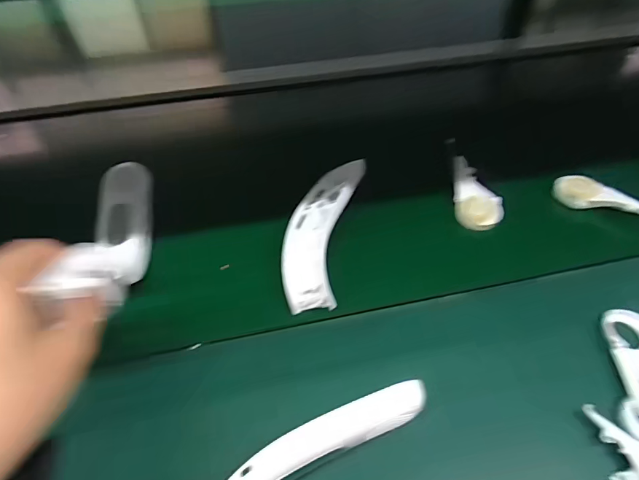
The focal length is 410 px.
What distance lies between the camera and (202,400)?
420 millimetres

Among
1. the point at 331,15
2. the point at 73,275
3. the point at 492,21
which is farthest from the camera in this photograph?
the point at 331,15

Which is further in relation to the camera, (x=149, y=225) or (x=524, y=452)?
(x=149, y=225)

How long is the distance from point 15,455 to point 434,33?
1560mm

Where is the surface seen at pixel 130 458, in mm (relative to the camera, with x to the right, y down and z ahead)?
(-170, 197, 367)

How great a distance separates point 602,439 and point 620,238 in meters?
0.267

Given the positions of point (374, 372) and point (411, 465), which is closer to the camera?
point (411, 465)

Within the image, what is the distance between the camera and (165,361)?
41.6 cm

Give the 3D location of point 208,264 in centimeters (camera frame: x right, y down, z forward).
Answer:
(-12.5, 2.8, 46.0)

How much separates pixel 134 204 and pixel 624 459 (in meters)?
0.484

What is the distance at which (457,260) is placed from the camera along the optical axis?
2.154ft

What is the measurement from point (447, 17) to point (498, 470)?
54.57 inches

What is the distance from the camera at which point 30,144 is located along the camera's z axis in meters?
1.236

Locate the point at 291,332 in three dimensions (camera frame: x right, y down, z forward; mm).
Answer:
(-32, 105, 462)

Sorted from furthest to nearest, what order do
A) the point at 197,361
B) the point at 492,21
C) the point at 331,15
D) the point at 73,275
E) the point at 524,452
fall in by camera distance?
1. the point at 331,15
2. the point at 492,21
3. the point at 197,361
4. the point at 524,452
5. the point at 73,275

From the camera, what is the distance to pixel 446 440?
15.30 inches

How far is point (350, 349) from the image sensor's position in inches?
17.80

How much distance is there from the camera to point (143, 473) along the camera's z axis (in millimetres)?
368

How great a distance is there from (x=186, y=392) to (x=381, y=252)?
43.1 cm

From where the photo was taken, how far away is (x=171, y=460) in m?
0.386

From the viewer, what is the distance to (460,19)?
4.308 feet

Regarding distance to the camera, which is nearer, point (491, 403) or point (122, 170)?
point (491, 403)

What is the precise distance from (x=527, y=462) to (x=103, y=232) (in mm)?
448
